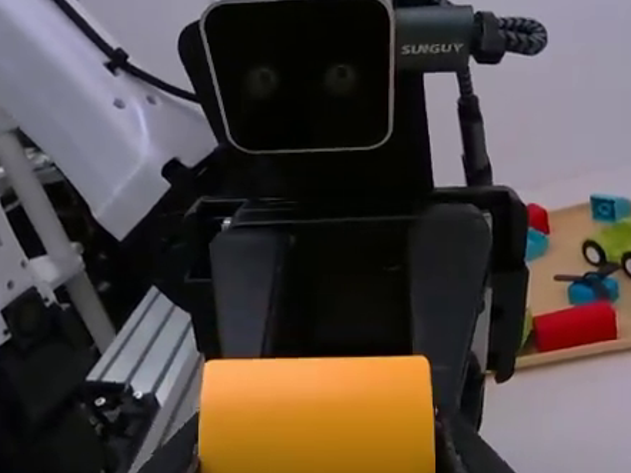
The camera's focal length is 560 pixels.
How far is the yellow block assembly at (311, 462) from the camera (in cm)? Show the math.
Actual size ≈ 3.2 cm
Opposite edges: (202, 462), (434, 462)
Size in pixels = 434 - 202 = 232 px
Depth = focal length × actual size / size in pixels = 560 × 3.2 / 232 = 7.7 cm
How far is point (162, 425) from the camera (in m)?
0.52
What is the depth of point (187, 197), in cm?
25.5
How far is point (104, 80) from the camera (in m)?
0.26
